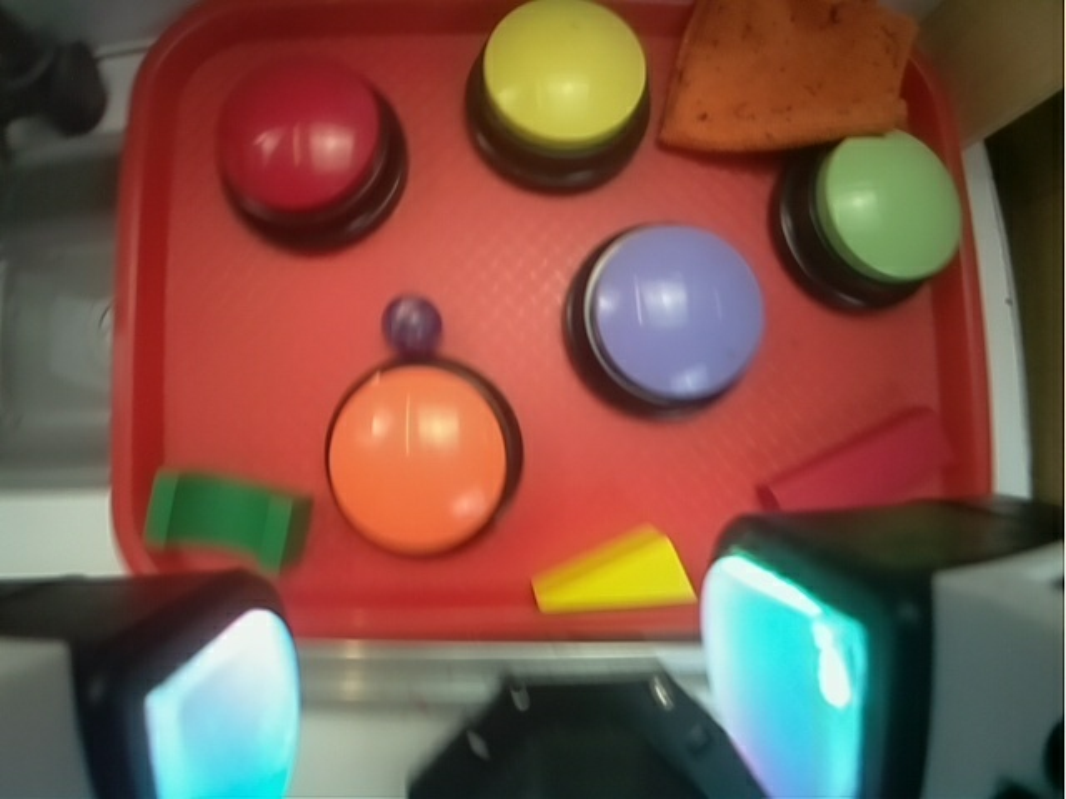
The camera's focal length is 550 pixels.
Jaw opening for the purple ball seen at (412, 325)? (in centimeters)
Around 2.5 cm across.

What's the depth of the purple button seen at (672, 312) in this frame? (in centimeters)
The purple button seen at (672, 312) sits about 22.1 cm away.

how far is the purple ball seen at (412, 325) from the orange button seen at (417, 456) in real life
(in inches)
~2.2 in

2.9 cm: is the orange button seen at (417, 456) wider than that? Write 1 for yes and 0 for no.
1

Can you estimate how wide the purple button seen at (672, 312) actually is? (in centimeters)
The purple button seen at (672, 312): about 7.5 cm.

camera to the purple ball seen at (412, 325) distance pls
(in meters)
Depth: 0.228 m.

